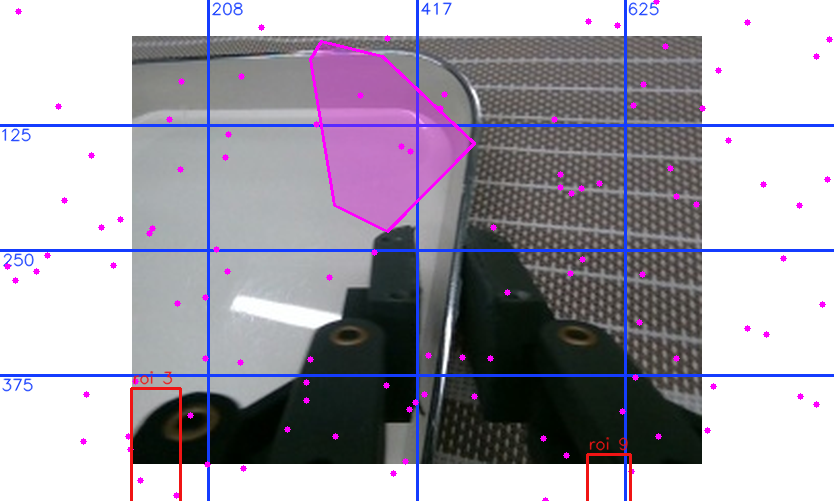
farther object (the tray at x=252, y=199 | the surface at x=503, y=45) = the surface at x=503, y=45
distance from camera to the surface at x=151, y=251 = 12.7 centimeters
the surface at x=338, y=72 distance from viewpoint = 12.9 centimeters
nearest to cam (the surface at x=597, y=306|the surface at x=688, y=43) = the surface at x=597, y=306
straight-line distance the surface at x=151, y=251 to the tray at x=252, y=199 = 3.3 centimeters
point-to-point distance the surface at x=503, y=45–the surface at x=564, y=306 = 9.6 centimeters
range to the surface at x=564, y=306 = 10.9 centimeters
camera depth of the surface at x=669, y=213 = 11.5 centimeters
